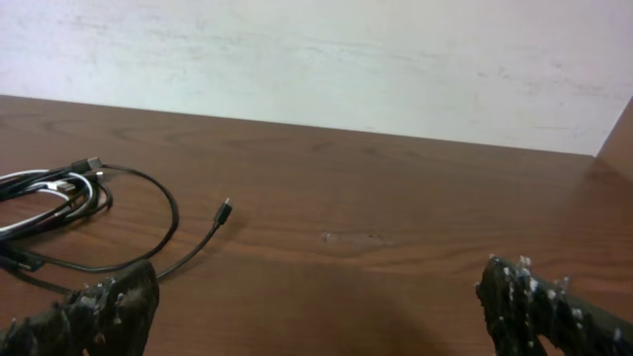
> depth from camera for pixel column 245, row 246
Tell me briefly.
The camera is 334 mm from pixel column 245, row 246.
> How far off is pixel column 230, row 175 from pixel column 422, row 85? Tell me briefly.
375 mm
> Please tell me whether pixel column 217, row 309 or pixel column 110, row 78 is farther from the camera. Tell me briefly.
Looks like pixel column 110, row 78.
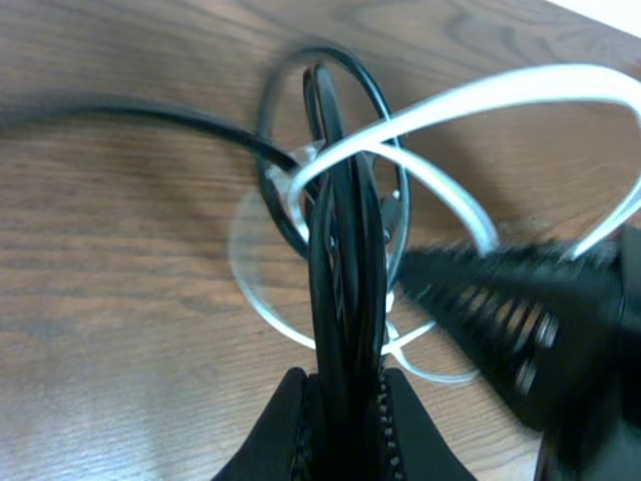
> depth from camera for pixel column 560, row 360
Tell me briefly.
The camera is 131 mm from pixel column 560, row 360.
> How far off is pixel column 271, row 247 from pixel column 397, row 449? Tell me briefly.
251 mm
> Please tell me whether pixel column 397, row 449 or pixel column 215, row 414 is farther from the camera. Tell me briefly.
Looks like pixel column 215, row 414.
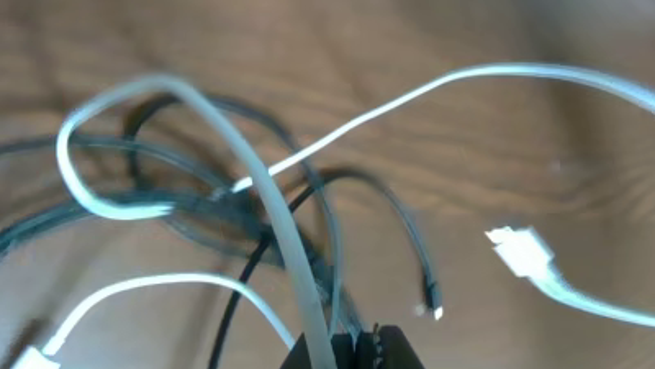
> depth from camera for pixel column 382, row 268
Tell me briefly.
The camera is 349 mm from pixel column 382, row 268.
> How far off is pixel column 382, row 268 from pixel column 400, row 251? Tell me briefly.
19 mm
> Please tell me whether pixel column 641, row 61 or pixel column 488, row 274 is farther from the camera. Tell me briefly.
Looks like pixel column 641, row 61.
